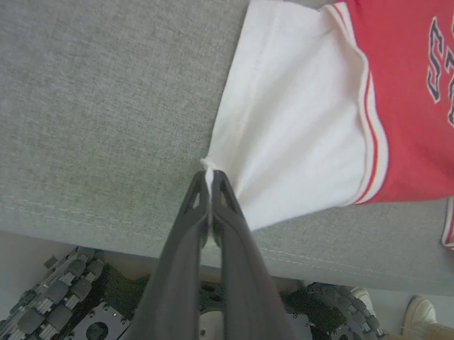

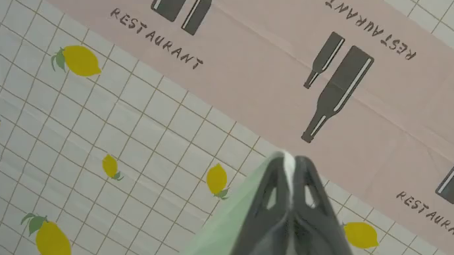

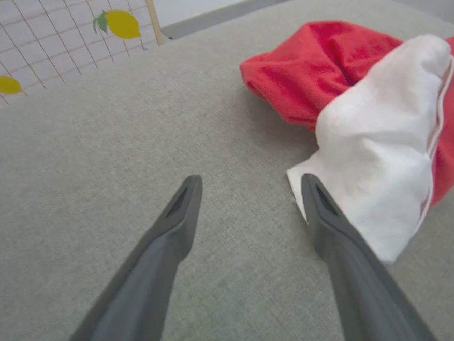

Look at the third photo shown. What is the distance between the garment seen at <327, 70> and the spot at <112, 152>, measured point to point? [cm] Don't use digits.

seventeen centimetres

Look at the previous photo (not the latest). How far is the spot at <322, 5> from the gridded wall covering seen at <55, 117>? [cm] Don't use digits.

fifty-one centimetres

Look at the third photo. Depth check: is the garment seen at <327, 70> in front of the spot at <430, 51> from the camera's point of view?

no

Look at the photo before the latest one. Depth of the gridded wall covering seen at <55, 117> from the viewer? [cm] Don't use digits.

sixty-three centimetres

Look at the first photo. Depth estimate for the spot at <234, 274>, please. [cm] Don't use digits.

six centimetres

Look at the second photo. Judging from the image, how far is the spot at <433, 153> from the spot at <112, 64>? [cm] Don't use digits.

fifty-eight centimetres

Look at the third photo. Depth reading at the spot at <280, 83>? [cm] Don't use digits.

eighteen centimetres

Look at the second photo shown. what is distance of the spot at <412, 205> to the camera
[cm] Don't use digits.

fifty-three centimetres

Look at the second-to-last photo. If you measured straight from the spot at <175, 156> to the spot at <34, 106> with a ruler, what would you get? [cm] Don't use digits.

twenty-seven centimetres

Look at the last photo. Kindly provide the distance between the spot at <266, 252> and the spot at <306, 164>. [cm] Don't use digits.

seven centimetres

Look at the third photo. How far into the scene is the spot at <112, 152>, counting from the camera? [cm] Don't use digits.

nineteen centimetres

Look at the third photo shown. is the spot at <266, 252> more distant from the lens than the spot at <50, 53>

no

